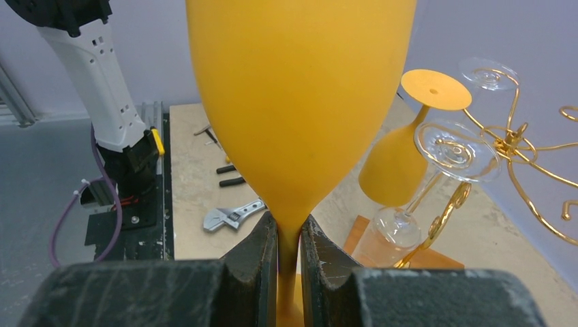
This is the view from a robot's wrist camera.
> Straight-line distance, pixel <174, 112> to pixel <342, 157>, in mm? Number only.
777
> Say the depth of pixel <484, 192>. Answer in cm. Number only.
70.5
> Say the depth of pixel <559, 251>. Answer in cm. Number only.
58.1
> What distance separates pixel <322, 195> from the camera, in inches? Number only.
4.4
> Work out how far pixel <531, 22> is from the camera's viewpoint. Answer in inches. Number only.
22.8
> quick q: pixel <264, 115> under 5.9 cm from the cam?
No.
